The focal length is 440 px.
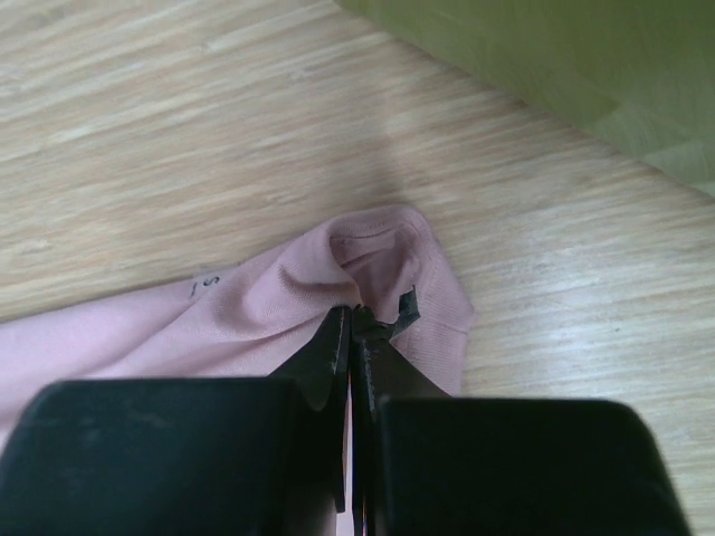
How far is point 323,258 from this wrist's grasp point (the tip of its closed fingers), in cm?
2.6

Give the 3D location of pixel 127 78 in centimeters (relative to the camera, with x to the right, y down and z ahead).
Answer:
(-9.9, -8.1, 18.5)

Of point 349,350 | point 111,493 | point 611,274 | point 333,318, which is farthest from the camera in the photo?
point 611,274

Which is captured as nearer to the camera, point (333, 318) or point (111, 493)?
point (111, 493)

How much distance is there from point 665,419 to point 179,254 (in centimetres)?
20.1

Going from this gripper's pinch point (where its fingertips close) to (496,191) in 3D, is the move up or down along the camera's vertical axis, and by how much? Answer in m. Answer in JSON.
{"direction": "up", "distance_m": 0.046}

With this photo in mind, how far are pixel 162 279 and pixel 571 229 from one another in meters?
0.17

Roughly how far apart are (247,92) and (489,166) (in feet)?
0.33

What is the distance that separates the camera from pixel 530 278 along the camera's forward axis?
0.532ft

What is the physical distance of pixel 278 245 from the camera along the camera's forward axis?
0.18 m

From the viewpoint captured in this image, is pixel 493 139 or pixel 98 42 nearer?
pixel 493 139

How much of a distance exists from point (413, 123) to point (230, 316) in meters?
0.10

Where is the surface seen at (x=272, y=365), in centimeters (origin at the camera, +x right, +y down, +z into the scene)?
(-3.5, 4.0, 17.6)

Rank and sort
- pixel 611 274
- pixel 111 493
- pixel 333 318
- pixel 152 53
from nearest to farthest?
1. pixel 111 493
2. pixel 333 318
3. pixel 611 274
4. pixel 152 53

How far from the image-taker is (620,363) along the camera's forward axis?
0.16m

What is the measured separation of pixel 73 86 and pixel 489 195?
0.605 feet

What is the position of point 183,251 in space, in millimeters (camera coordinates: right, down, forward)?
(-75, -7, 187)

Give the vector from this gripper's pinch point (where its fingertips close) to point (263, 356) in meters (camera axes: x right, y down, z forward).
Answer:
(-0.036, 0.018, 0.027)

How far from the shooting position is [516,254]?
16.2 centimetres

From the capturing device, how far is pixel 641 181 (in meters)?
0.15

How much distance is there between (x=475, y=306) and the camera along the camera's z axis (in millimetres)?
167

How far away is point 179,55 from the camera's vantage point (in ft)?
0.59

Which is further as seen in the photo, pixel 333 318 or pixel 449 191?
pixel 449 191

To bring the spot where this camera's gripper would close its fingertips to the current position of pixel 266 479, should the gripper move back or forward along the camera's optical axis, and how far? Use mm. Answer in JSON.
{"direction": "back", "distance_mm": 116}

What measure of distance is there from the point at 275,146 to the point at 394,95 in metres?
0.05

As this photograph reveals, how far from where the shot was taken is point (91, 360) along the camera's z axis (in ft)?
0.64

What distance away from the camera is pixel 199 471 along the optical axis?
31 millimetres
